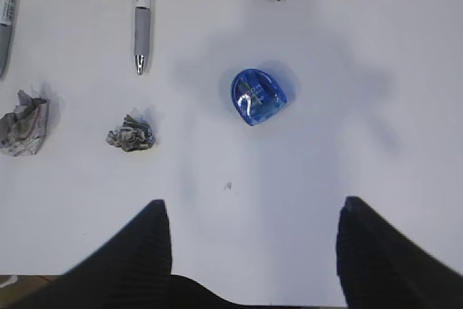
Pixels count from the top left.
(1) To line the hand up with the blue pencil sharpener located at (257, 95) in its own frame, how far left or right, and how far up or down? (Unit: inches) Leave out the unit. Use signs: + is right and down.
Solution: [0.3, 1.0]
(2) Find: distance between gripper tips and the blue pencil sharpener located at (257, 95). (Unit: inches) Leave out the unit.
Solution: 7.0
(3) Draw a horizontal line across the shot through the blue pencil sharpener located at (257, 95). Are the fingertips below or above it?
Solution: below
